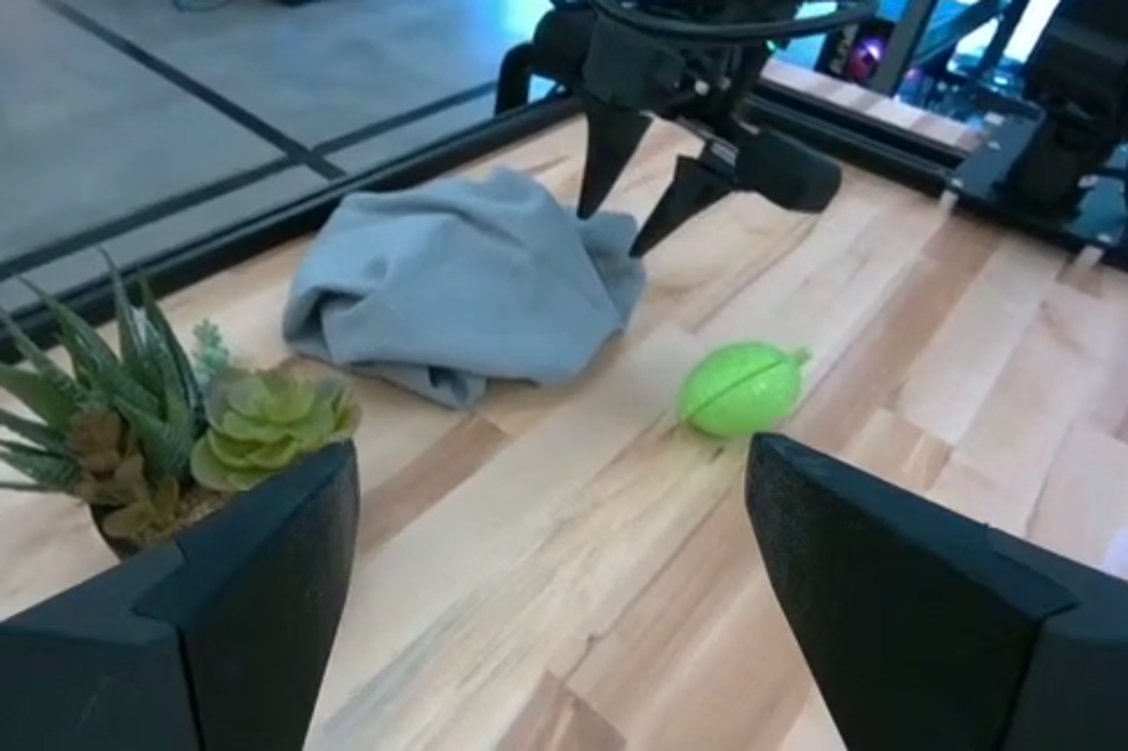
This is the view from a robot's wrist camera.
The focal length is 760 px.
**depth of the green fruit at <743, 387>**
Around 39.2 centimetres.

**Width of the green fruit at <743, 387> greater than 3.6 centimetres? Reply YES or NO.**
YES.

**What's the 3D distance the grey cloth at <463, 289> to the potted plant at <159, 428>?**
Best guess: 18.9 centimetres.

